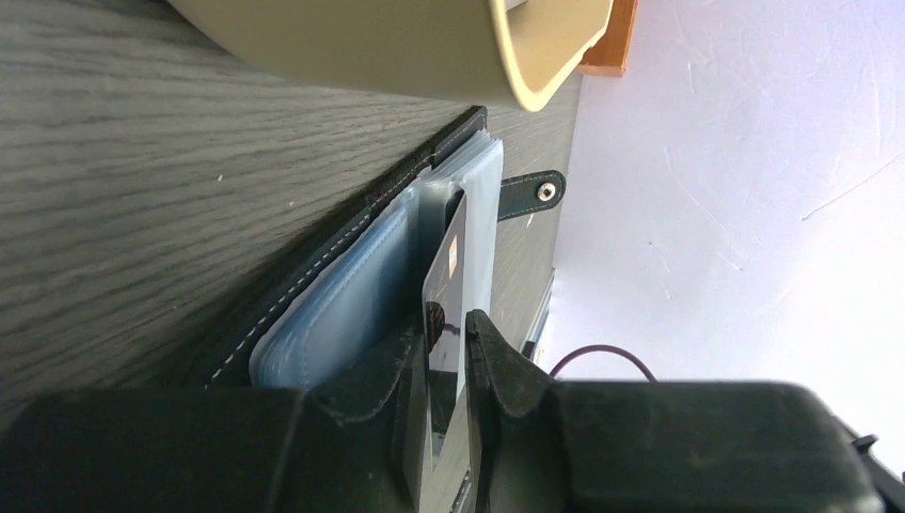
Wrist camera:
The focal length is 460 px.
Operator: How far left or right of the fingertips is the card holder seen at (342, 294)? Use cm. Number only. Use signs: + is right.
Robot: -2.0
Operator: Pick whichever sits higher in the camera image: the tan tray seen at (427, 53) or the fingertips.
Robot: the tan tray seen at (427, 53)
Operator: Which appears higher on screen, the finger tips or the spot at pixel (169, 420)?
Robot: the finger tips
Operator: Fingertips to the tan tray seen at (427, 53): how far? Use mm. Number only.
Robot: 112
